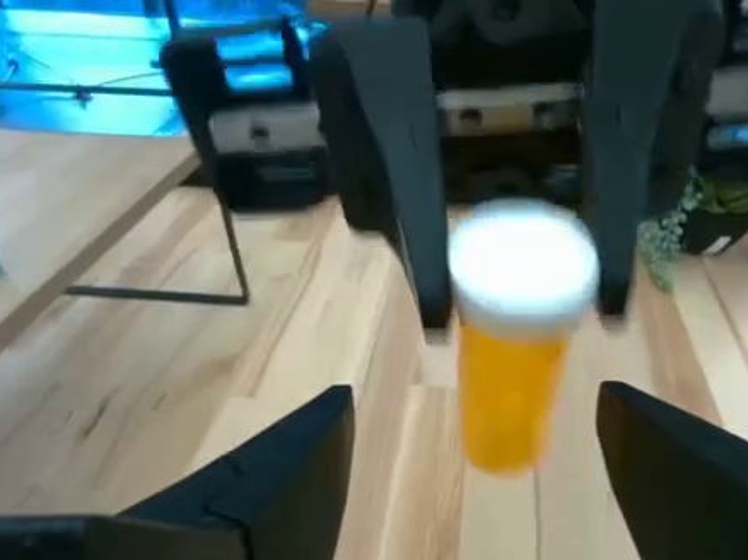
**Question:** How far above or below the gripper's pointing line is the bottle near 518,349 in the wrist camera image, in centimetres? Digits only. Use signs: + is down.
**Answer:** -1.4

**Question:** Sideways distance, fingertips to the bottle near 518,349, in centimetres? Digits only. Positive means right.
**Answer:** 0.7

